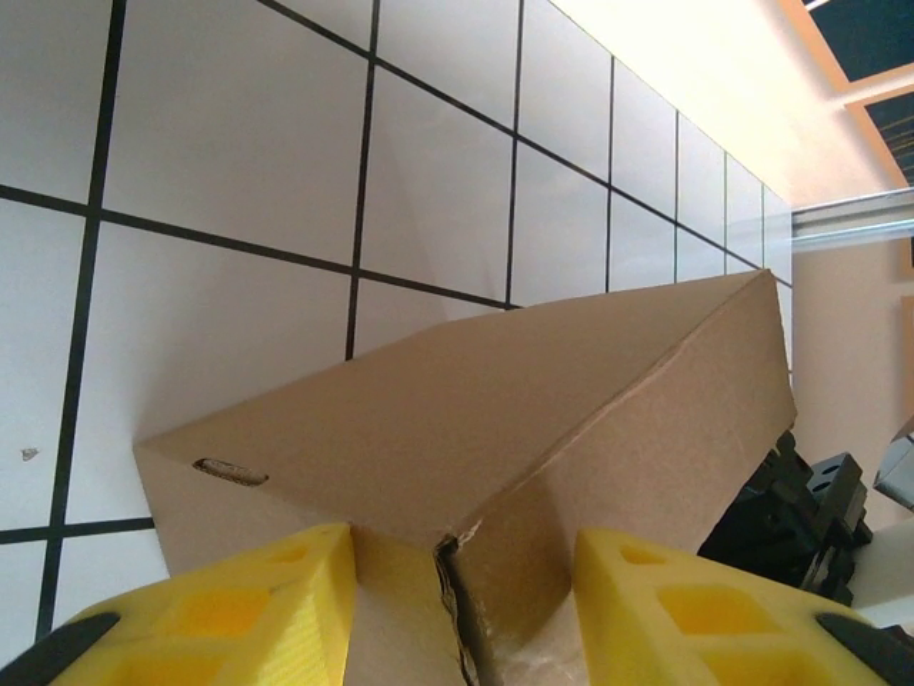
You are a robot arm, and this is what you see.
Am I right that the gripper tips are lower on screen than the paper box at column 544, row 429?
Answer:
Yes.
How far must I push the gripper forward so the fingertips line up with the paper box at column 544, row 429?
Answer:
~1.9 cm.
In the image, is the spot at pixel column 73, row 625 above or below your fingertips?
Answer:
Below.
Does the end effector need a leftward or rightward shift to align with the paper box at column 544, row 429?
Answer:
Right.
